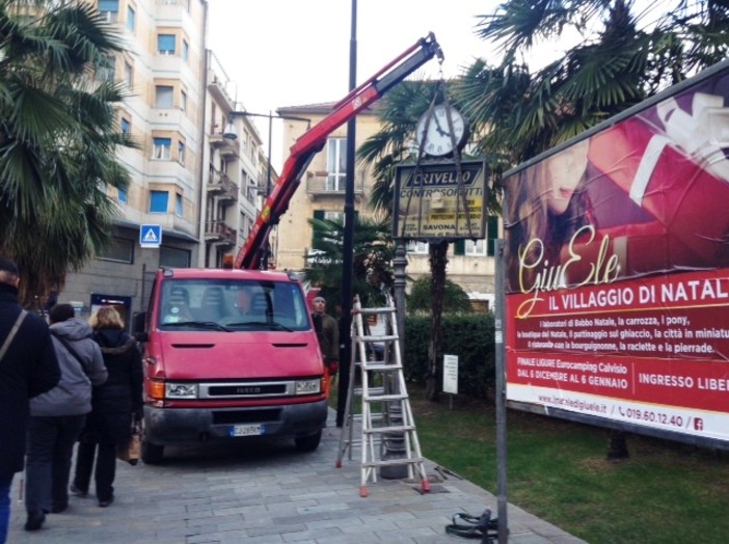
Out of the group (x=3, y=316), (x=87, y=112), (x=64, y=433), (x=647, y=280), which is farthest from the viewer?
(x=87, y=112)

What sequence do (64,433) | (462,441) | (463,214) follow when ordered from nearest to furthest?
(64,433) < (463,214) < (462,441)

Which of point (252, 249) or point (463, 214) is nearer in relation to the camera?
point (463, 214)

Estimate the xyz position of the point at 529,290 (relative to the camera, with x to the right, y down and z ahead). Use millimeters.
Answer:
(1045, 115, 4512)

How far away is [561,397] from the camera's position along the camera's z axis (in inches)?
165

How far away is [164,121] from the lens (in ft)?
113

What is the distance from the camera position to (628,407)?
366cm

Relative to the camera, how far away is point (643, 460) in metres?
7.98

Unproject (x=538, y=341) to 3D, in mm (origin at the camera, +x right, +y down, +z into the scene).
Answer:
(1083, 430, 4426)

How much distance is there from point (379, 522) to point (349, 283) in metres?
5.64

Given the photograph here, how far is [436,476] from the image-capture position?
7.63 meters

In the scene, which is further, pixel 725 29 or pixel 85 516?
pixel 725 29

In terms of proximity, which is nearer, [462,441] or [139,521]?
[139,521]

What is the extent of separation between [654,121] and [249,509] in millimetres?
4802

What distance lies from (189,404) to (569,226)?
5.20 meters

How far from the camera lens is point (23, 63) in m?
10.7

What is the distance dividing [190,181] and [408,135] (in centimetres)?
2460

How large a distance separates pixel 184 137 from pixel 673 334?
3469 centimetres

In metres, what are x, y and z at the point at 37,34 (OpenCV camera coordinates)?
(-5.02, -3.65, 10.92)

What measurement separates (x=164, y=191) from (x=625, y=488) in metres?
30.5

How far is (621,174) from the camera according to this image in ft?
12.1

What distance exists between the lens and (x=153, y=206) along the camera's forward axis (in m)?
34.2

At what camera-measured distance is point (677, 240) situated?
329 cm
